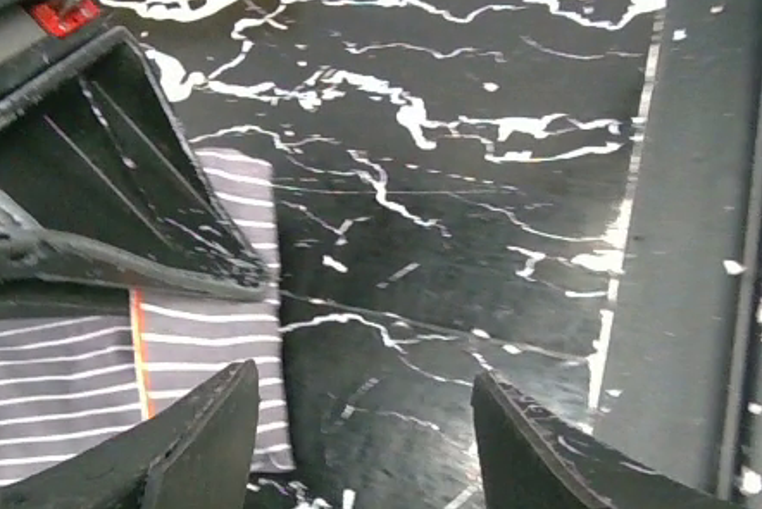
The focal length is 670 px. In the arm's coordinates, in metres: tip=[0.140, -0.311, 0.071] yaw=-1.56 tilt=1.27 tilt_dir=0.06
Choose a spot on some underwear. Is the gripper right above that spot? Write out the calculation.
Underwear: at (9, 389)
Spot straight below the gripper: (400, 441)
Gap right in the picture ≈ -0.135 m
Gap up in the picture ≈ 0.020 m
Picture right, in the arm's axes = (cos(yaw), sin(yaw)) = (cos(-1.56), sin(-1.56)) = (0.011, -1.000)
Picture up, in the arm's axes = (-sin(yaw), cos(yaw)) = (1.000, 0.011)
Move = gap right × picture right + gap up × picture up = -0.135 × (0.011, -1.000) + 0.020 × (1.000, 0.011) = (0.019, 0.135) m
Goal = tip + move = (0.140, -0.311) + (0.019, 0.135) = (0.159, -0.176) m
Distance to move = √(0.019² + 0.135²) = 0.136 m
Lined up (within 0.02 m)? 0.136 ≥ 0.02, so no
